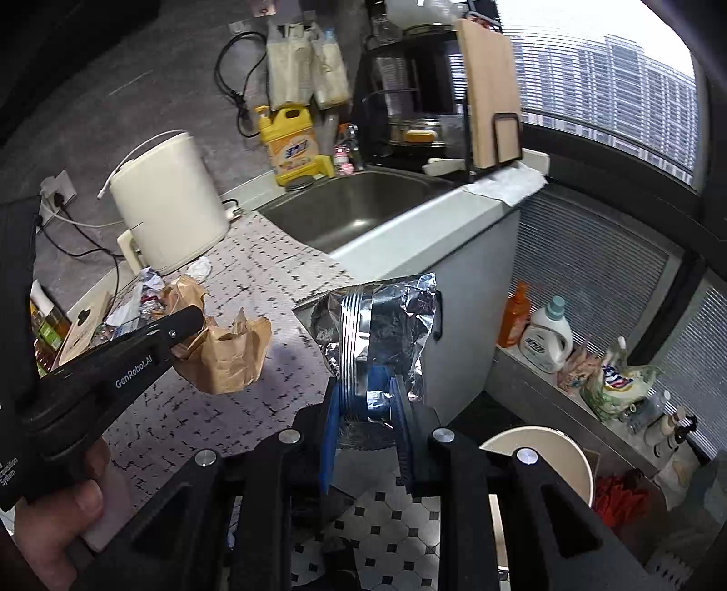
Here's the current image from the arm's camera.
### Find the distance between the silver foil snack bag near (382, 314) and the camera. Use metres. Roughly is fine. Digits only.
0.13

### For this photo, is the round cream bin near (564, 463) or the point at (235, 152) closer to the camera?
round cream bin near (564, 463)

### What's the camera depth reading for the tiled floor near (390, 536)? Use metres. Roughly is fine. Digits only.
0.78

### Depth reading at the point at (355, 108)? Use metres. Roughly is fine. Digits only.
0.63

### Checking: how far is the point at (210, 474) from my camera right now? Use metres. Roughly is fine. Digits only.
0.05

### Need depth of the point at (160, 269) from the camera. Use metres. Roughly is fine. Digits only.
0.47

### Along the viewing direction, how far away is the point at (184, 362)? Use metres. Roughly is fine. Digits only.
0.16

